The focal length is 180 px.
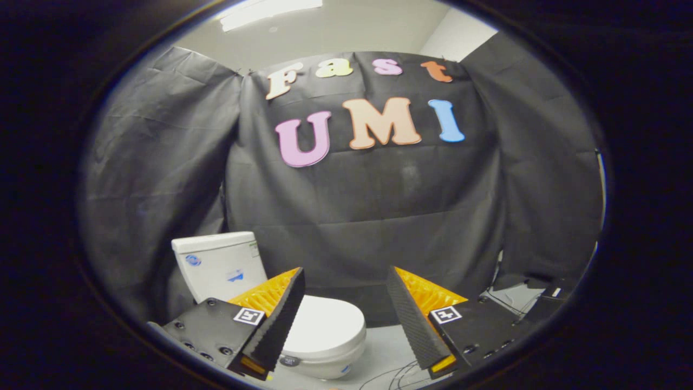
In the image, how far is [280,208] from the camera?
816mm

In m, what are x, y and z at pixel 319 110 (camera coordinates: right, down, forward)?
(-0.155, -0.525, 0.771)

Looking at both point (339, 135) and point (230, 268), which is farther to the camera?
point (339, 135)

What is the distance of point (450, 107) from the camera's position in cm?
74.2

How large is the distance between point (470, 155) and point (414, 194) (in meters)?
0.41

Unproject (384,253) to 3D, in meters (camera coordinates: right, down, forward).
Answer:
(0.155, 0.275, 0.782)

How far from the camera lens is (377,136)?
2.460 feet

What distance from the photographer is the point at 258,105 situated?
82.5 cm

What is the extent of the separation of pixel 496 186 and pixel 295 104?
4.030 ft

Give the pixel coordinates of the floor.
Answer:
(387,346)

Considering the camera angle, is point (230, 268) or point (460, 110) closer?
point (230, 268)

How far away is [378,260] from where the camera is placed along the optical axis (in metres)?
0.78

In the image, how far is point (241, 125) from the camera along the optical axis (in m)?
0.82

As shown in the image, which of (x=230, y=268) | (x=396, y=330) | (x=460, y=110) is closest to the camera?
(x=230, y=268)

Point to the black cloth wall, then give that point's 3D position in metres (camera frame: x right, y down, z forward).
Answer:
(379, 216), at (0.128, 0.076, 0.786)

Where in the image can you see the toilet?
[325, 336]

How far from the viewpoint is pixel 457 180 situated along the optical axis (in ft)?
2.48

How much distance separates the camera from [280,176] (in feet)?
2.68

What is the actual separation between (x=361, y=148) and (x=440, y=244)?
0.65 metres

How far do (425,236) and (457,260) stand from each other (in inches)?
10.35
